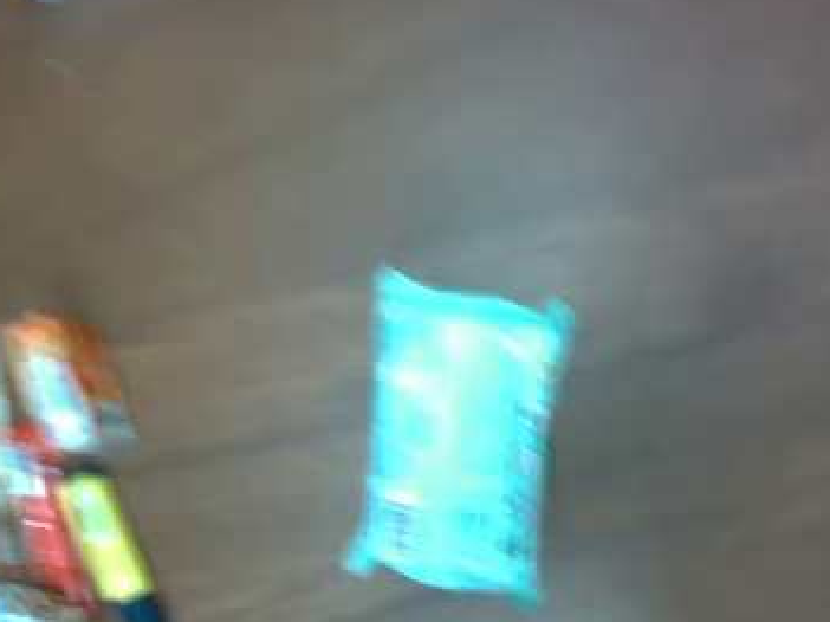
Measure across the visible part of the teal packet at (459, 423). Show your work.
Real size ≈ 12.2 cm
Edges: (440, 588), (474, 295)
Size in the image = √((474 − 440)² + (588 − 295)²) = 295 px
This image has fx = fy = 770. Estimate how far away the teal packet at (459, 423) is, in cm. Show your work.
Depth = focal length × real size ÷ size in the image = 770 × 12.2 ÷ 295 = 31.8 cm
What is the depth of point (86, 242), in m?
0.466
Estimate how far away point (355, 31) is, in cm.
42.4
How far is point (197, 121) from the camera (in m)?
0.448
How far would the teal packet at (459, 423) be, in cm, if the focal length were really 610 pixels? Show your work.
Depth = focal length × real size ÷ size in the image = 610 × 12.2 ÷ 295 = 25.2 cm
